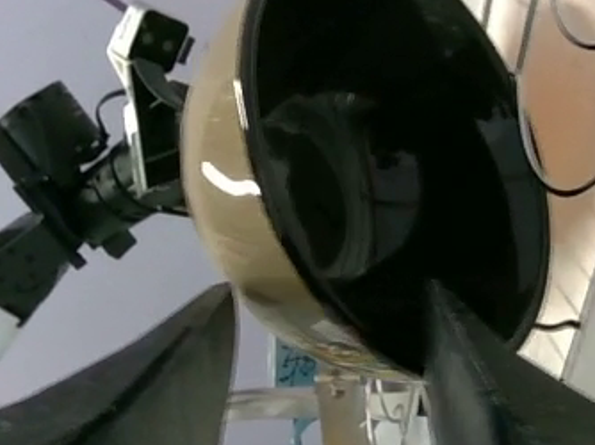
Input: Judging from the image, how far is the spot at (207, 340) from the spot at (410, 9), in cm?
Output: Approximately 10.7 centimeters.
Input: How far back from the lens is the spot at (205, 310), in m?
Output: About 0.128 meters from the camera.
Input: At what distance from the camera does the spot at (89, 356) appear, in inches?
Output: I'd say 34.6 inches.
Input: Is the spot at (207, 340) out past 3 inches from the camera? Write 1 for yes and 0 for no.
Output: 1
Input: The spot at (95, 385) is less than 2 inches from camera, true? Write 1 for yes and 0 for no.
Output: 0
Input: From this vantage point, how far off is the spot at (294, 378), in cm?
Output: Around 47.5 centimeters.
